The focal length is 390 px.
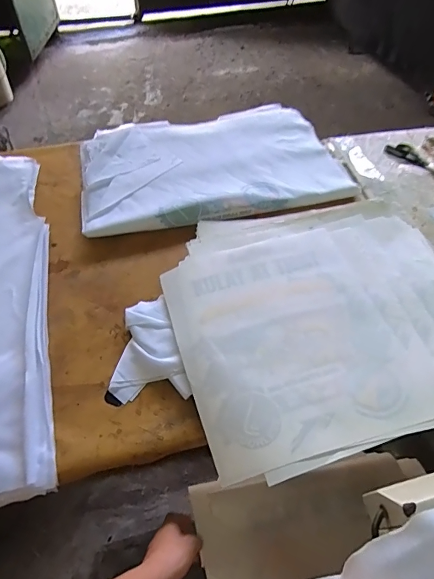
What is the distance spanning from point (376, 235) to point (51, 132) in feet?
7.285

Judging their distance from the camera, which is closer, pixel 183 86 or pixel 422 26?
pixel 422 26

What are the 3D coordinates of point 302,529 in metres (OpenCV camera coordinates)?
(0.130, 0.364, 0.600)

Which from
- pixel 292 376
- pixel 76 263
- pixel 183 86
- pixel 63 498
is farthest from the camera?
pixel 183 86

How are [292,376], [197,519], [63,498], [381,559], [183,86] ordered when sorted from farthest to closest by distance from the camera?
[183,86] → [63,498] → [197,519] → [292,376] → [381,559]

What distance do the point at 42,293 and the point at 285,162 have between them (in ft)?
1.823

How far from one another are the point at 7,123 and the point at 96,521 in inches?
85.20

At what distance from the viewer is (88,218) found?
0.760 m

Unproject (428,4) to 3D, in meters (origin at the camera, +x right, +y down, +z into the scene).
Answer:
(1.112, -1.497, 2.078)

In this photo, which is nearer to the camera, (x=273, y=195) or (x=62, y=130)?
(x=273, y=195)

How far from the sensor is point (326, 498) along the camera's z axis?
61.9 centimetres

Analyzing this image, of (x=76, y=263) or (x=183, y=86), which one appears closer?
(x=76, y=263)

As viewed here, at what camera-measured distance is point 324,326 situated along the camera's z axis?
0.591 meters

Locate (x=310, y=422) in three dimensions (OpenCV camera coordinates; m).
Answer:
(0.120, 0.171, 0.508)

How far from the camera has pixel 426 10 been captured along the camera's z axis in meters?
2.108

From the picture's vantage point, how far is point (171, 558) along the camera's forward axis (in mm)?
466

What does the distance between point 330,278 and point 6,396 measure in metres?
0.522

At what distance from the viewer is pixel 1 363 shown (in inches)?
23.45

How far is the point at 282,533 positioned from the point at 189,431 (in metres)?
0.224

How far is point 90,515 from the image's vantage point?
1.135m

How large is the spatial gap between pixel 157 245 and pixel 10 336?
0.972 feet

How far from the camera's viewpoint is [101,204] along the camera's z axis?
776mm

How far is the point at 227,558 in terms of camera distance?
0.592 m
